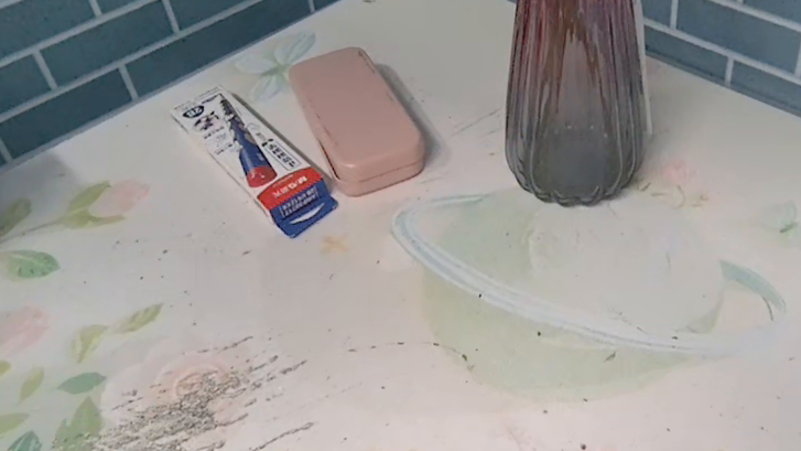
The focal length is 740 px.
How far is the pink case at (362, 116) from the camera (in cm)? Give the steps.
Actual size ~ 7.0 cm
Opposite edges: (317, 136), (399, 101)
Apparent size = sqrt((399 - 317)**2 + (136 - 101)**2) = 89 px
Distance = focal length * actual size / apparent size = 740 * 7.0 / 89 = 58.2 cm
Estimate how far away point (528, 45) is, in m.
0.475
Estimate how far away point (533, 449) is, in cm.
41.0
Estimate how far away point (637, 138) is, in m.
0.526
